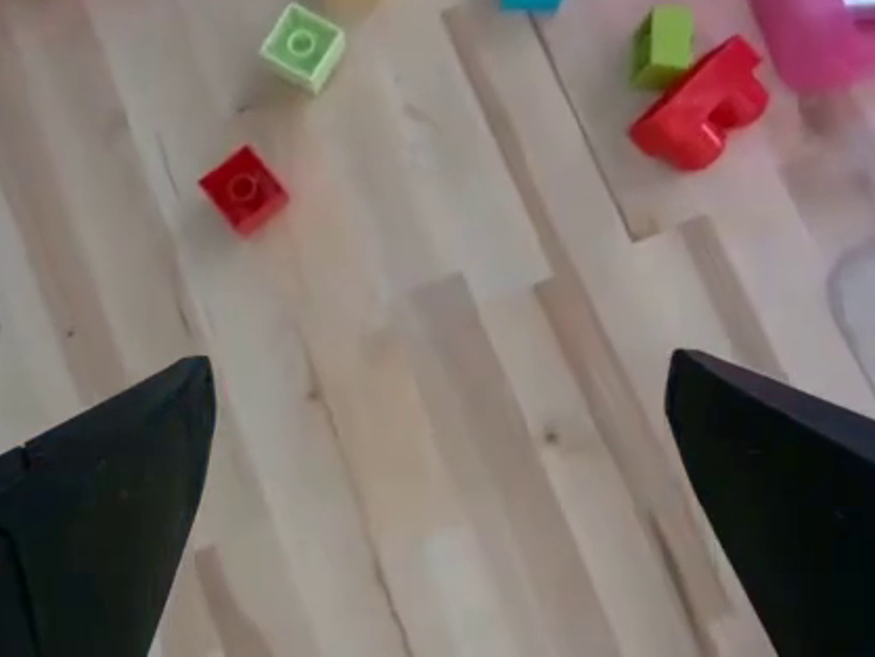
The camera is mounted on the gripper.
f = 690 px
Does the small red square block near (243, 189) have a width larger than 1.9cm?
yes
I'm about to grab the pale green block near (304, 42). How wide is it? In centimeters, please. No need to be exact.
4
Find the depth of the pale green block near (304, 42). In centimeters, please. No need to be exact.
35
